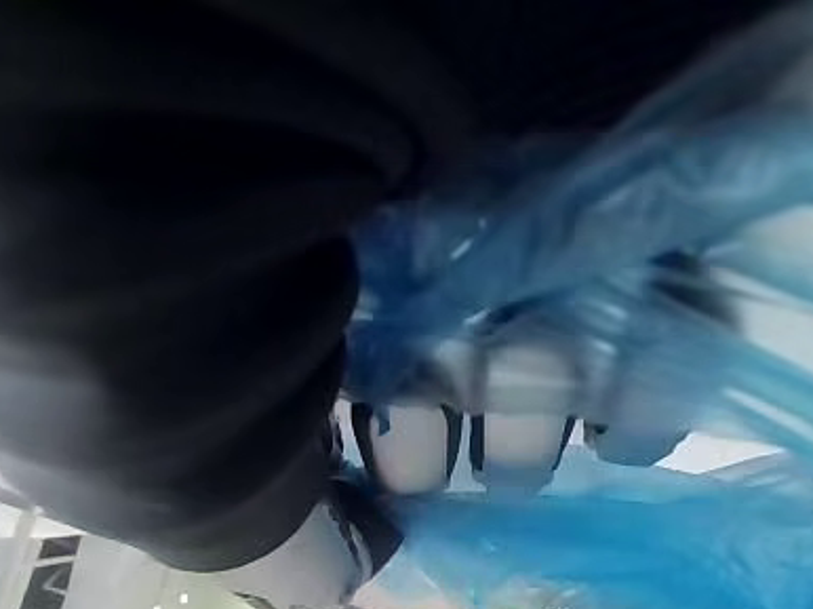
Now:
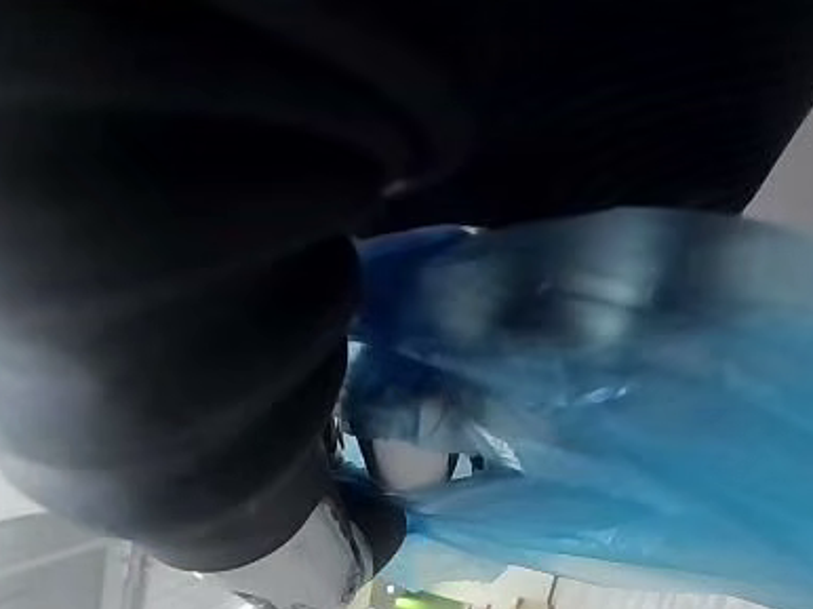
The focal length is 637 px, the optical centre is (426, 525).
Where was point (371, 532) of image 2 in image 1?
on the gripper
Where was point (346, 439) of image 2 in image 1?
moved
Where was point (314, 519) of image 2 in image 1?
on the gripper
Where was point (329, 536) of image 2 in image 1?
on the gripper
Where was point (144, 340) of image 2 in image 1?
on the gripper
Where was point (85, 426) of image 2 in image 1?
on the gripper
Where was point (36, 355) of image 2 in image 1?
on the gripper
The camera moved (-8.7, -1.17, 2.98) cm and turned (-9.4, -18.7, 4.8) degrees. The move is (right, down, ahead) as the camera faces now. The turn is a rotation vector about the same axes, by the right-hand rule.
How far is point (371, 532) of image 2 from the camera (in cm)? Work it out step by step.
Match in image 1: it moves with the camera, so can't triangulate
Depth by eye ~ 9.0 cm
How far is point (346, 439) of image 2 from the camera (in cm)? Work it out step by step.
Match in image 1: it moved, so can't triangulate
Depth by eye ~ 9.3 cm
